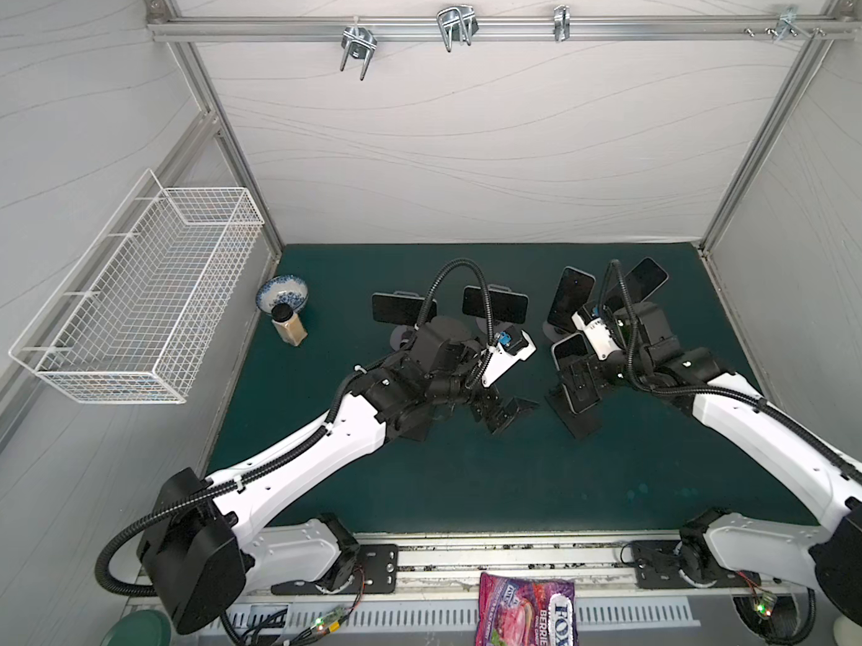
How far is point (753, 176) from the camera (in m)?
1.079
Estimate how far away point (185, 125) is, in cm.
89.3
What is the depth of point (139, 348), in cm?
66.1
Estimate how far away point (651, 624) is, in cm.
71.6
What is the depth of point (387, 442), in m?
0.558
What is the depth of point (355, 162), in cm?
106.0
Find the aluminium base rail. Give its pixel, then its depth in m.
(362, 565), 0.750 m
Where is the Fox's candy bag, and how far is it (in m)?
(520, 622), 0.684 m
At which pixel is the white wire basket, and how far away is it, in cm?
(134, 314), 69.9 cm
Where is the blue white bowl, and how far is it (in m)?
(290, 289), 1.110 m
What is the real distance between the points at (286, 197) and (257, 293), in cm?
25.4
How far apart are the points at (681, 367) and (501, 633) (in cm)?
48.0
